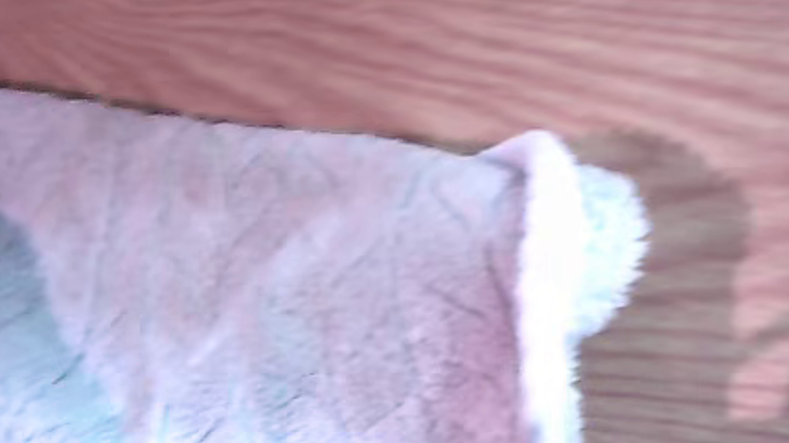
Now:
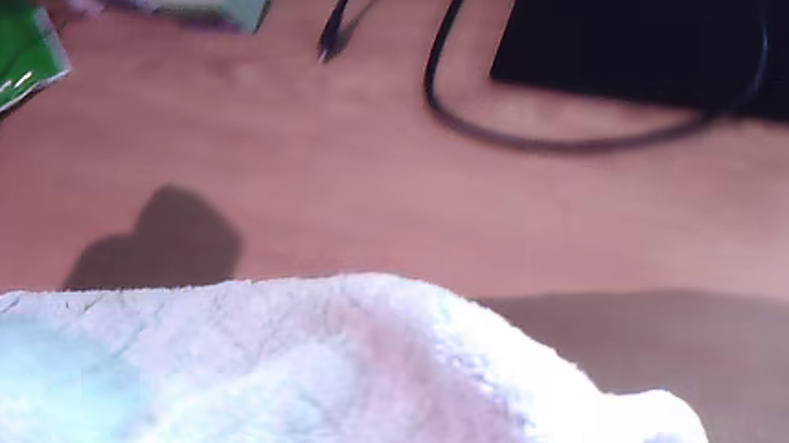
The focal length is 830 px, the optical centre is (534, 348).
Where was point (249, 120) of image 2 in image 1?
out of view
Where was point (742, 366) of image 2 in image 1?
out of view
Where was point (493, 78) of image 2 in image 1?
out of view
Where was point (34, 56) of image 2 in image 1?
out of view
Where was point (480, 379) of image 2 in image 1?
moved
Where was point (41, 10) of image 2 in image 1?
out of view
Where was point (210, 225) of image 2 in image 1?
out of view
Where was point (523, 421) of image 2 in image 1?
moved
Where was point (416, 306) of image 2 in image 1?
moved
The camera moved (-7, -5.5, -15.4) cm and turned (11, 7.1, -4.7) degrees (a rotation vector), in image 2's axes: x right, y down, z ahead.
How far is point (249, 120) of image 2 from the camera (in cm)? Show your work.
Match in image 1: out of view, so can't triangulate
Estimated depth: about 46.8 cm
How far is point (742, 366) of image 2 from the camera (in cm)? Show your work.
Match in image 1: out of view, so can't triangulate
Estimated depth: about 34.1 cm
